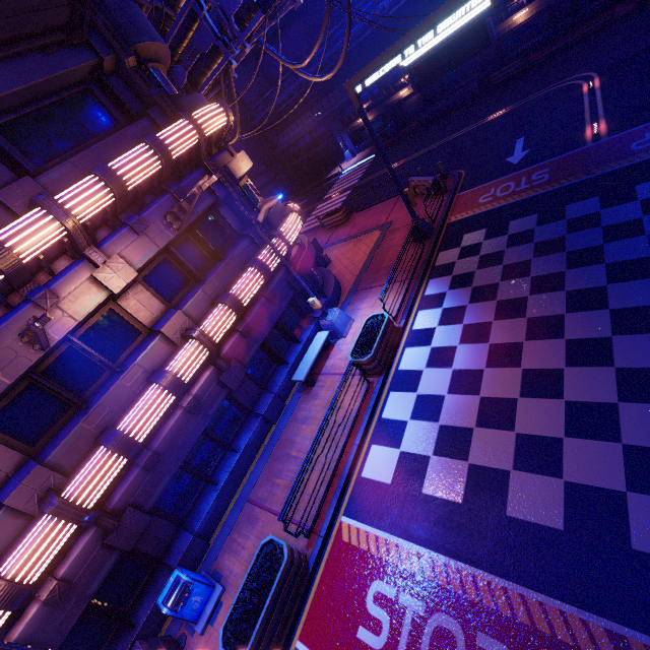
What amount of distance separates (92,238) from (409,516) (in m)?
10.7

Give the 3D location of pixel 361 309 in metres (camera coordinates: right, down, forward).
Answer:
(1.62, -0.71, 14.56)

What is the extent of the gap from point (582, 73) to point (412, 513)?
25325 millimetres

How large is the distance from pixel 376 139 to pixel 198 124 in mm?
6900

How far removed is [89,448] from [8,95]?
891cm

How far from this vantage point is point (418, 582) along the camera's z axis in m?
6.59

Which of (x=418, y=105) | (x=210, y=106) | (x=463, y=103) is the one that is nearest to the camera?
(x=210, y=106)

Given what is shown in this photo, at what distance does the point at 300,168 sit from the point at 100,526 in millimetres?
44386

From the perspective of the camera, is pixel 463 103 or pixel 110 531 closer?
pixel 110 531

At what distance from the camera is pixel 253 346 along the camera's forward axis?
12.2 m

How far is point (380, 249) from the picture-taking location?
17.6 meters

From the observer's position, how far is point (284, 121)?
41844mm

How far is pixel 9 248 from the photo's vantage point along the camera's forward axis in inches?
275

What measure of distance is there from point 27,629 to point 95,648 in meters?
2.32

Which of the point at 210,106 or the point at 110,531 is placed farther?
the point at 210,106

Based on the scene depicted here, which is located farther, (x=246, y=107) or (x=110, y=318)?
(x=246, y=107)

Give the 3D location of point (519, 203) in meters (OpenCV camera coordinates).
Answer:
(8.10, -5.05, 13.53)

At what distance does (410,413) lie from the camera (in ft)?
31.1

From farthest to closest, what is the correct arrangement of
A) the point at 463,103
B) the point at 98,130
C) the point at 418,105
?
1. the point at 418,105
2. the point at 463,103
3. the point at 98,130

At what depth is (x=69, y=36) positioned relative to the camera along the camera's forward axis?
344 inches

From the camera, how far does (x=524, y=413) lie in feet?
25.2

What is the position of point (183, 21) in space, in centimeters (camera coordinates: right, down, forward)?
(-628, -1344, 1441)

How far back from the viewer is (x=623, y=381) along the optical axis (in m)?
6.97
